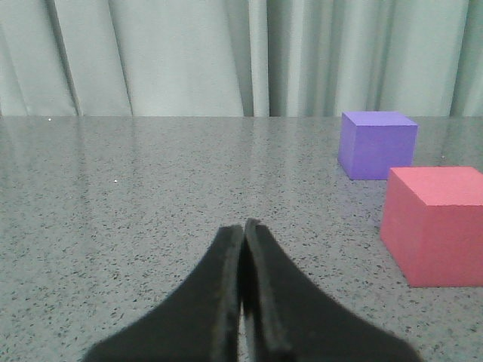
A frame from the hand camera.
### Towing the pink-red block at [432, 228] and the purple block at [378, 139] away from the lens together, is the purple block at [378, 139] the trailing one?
No

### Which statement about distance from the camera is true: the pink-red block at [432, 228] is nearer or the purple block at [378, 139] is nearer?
The pink-red block is nearer

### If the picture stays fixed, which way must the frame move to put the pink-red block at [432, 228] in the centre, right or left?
Right

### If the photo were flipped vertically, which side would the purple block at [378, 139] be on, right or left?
Right

